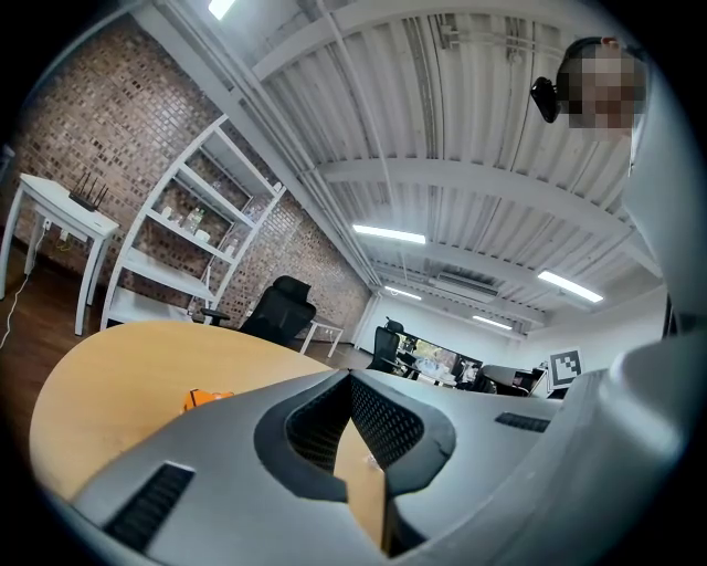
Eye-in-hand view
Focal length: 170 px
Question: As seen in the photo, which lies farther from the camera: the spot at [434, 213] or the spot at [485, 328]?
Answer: Probably the spot at [485, 328].

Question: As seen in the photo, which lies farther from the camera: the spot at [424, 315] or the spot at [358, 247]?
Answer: Probably the spot at [424, 315].

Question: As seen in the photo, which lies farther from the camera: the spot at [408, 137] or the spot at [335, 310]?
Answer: Probably the spot at [335, 310].

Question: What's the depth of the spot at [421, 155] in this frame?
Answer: Roughly 4.9 ft from the viewpoint.

